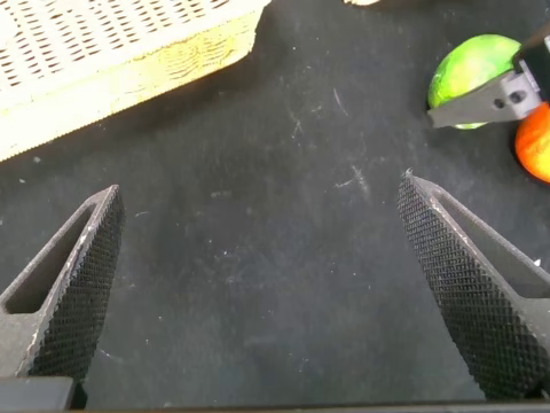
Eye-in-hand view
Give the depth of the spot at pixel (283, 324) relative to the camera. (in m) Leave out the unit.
0.265
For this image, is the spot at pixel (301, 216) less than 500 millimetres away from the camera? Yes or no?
Yes
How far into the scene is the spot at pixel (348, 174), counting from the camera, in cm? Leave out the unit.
30.2
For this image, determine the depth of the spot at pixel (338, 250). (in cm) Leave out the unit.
28.8
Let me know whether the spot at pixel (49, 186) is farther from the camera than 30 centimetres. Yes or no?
No
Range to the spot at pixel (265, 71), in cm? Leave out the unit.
29.9
